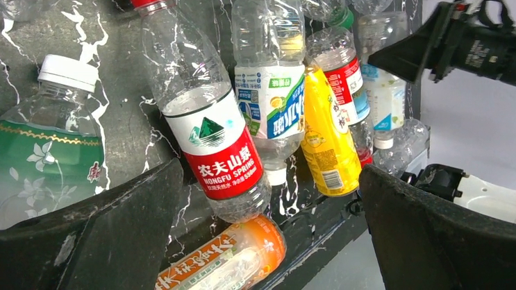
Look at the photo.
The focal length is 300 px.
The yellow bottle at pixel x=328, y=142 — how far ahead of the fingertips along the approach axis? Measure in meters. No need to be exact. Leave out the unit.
0.14
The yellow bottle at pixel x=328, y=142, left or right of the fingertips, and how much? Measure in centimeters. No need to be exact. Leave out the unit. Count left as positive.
-7
